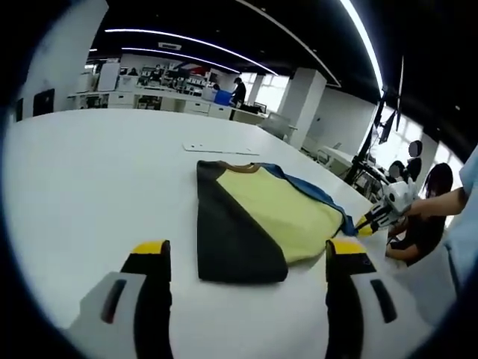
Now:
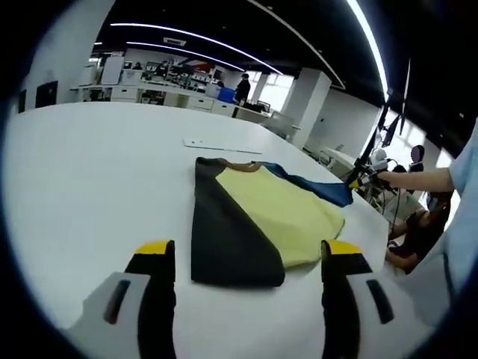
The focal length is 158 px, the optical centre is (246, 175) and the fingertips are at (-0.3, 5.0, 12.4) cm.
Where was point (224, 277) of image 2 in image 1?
[229, 274]
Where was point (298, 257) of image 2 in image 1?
[299, 253]
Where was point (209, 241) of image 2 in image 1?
[214, 240]
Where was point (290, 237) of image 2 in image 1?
[292, 235]
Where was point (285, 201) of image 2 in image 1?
[285, 201]
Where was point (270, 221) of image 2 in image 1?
[271, 219]
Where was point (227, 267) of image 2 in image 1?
[232, 264]
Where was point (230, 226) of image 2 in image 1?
[233, 225]
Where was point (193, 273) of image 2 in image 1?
[200, 271]
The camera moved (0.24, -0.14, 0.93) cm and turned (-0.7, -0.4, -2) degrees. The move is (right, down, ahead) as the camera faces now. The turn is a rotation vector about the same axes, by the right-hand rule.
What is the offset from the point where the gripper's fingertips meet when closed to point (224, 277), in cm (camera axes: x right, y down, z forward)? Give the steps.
Match in image 1: (229, 274)
Lens distortion: too large to triangulate
Depth ≈ 14.5 cm
Right of the camera ≈ -2.4 cm
Down from the camera ≈ 11.1 cm
From the fingertips = (right, down, depth) - fingertips = (-2.4, 11.1, 14.5) - (-0.3, 5.0, 12.4) = (-2.1, 6.1, 2.1) cm
If I closed now, would that point be between the fingertips? no
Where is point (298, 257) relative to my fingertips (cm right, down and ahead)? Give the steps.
Match in image 1: (299, 253)
Lens distortion: too large to triangulate
Depth ≈ 19.3 cm
Right of the camera ≈ 7.3 cm
Down from the camera ≈ 11.6 cm
From the fingertips = (right, down, depth) - fingertips = (7.3, 11.6, 19.3) - (-0.3, 5.0, 12.4) = (7.6, 6.6, 6.9) cm
If I closed now, would that point be between the fingertips? no
